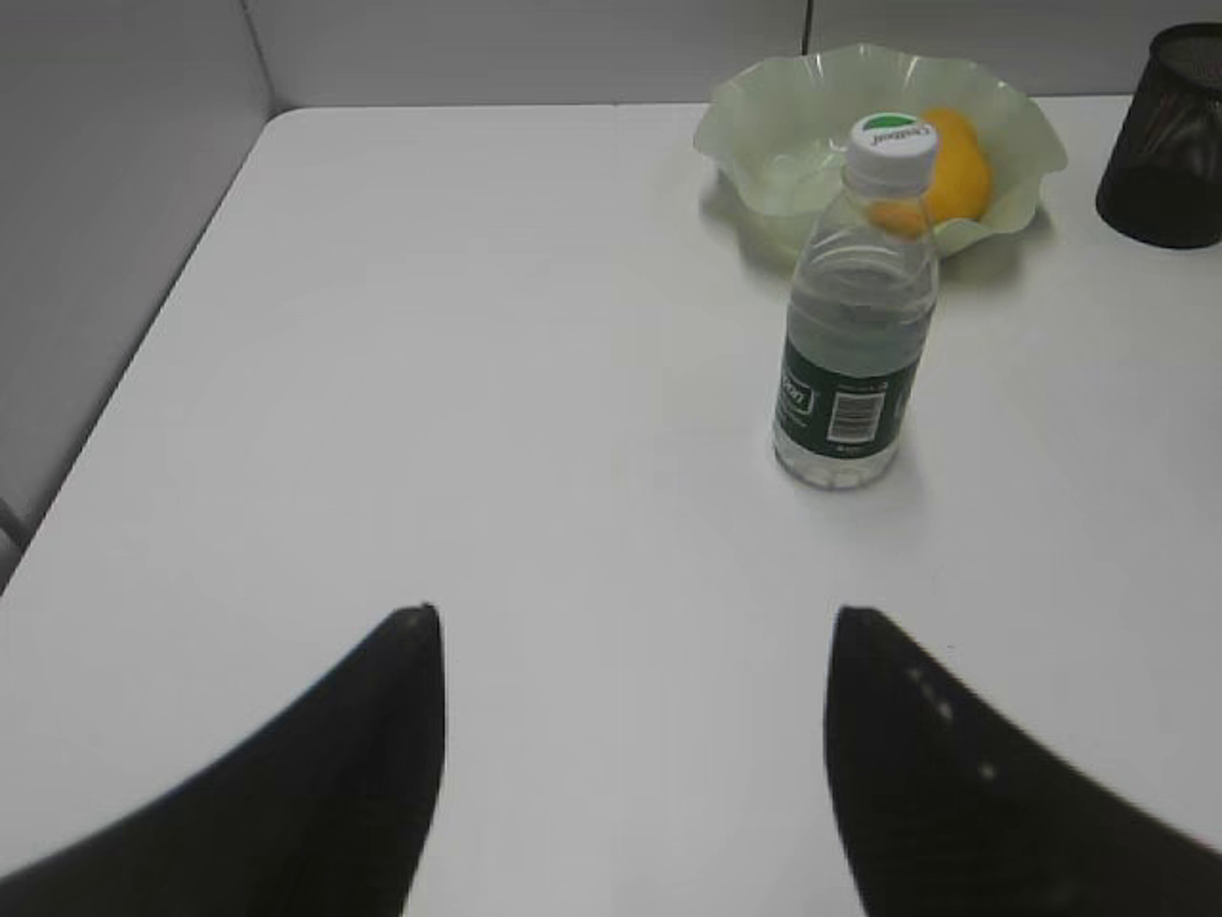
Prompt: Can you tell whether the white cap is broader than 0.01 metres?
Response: yes

